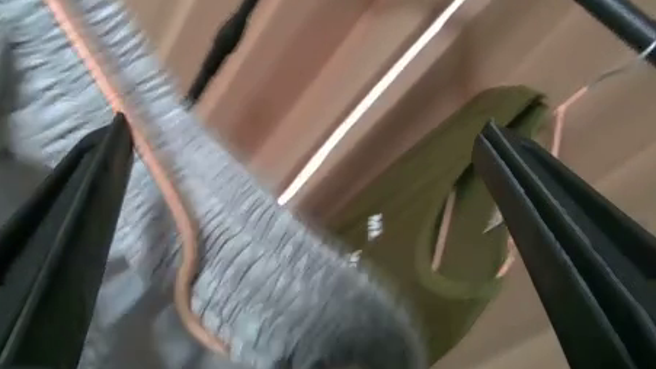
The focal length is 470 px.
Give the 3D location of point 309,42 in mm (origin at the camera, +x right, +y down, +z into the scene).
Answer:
(-28, -205, 676)

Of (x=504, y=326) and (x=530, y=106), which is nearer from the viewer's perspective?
(x=530, y=106)

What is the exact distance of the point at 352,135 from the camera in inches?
27.00

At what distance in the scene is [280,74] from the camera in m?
0.725

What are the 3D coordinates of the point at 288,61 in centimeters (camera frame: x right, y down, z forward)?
(-6.0, -18.6, 70.8)

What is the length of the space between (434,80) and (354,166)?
0.175 meters

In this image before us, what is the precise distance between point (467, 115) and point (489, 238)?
0.218 m

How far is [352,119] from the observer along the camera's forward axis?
67.8 cm

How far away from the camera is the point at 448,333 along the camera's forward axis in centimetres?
32.2

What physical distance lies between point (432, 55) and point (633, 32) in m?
0.269

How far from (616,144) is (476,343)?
35.8cm

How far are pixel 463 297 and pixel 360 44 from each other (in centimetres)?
41.0

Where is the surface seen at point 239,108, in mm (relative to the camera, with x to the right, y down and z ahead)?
(-154, -132, 802)

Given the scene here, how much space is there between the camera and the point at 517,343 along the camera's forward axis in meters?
0.705

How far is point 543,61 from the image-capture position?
56.1 cm

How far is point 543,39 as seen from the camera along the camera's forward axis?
55.2 centimetres

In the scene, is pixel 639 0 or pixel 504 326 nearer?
pixel 639 0

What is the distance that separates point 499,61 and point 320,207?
34.7 cm

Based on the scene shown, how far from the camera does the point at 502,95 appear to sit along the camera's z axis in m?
0.486

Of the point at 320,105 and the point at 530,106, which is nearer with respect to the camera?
the point at 530,106

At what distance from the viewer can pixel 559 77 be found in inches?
22.10
